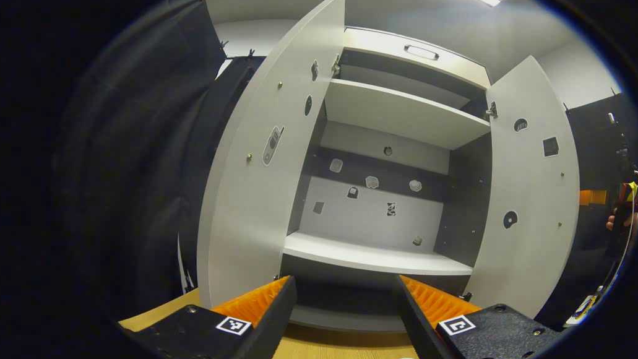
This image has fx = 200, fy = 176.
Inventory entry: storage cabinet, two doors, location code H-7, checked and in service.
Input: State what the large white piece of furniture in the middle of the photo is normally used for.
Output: It is normally used for storing things on shelves behind doors.
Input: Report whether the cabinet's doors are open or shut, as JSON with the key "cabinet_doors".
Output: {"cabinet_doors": "open"}
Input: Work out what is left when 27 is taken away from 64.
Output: Taking 27 away from 64 leaves 37.
Input: Find the depth of the cabinet near (384, 163). Answer in a sentence.
Output: In this image, the depth of the cabinet near (384, 163) is roughly 64.4 cm.
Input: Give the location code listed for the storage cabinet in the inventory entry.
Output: The storage cabinet's location code is H-7.
Input: Of the two, the surface at (298, 132) and the surface at (241, 267), which one is farther back? Answer in a sentence.
Output: In this photo, of the surface at (298, 132) and the surface at (241, 267), the more distant one is the surface at (298, 132).
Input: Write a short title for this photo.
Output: Open white cabinet with stickers
